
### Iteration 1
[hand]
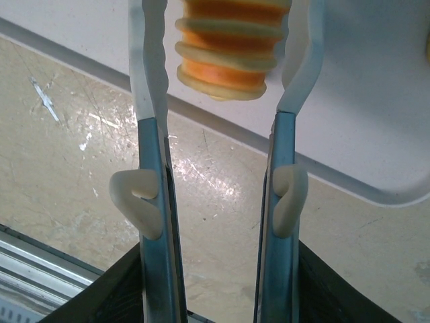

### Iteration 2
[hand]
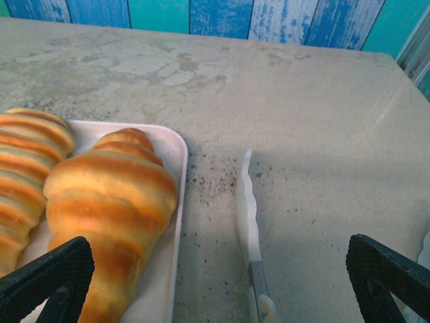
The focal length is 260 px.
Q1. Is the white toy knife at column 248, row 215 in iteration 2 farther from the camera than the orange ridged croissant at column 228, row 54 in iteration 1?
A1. yes

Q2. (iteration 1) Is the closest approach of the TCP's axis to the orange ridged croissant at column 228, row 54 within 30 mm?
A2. no

